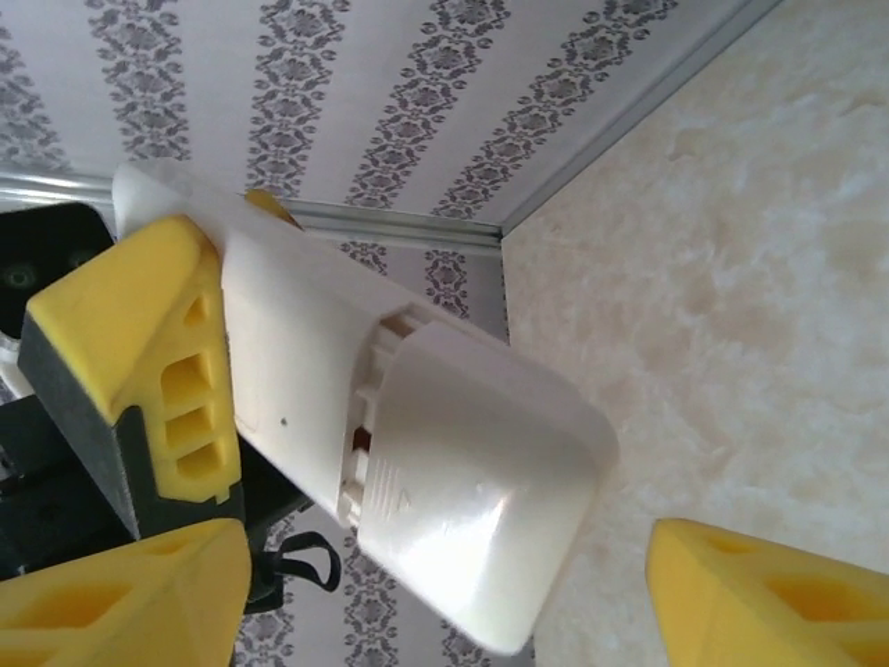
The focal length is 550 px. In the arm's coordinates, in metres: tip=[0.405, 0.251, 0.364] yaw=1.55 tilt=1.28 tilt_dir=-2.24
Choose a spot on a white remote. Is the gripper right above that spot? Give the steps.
White remote: pixel (347, 389)
Where the gripper would land: (448, 545)
Error right in the image ≈ -0.005 m
Error up in the image ≈ 0.026 m
Image right, in the arm's axes = (cos(yaw), sin(yaw)) = (cos(1.55), sin(1.55)) = (0.021, 1.000)
Image up, in the arm's axes = (-sin(yaw), cos(yaw)) = (-1.000, 0.021)
Move = error right × image right + error up × image up = -0.005 × (0.021, 1.000) + 0.026 × (-1.000, 0.021) = (-0.026, -0.004) m
Target = tip + move = (0.405, 0.251) + (-0.026, -0.004) = (0.379, 0.247) m
Distance to move = √((-0.026)² + (-0.004)²) = 0.026 m
Lined up (within 0.02 m)? 0.026 ≥ 0.02, so no
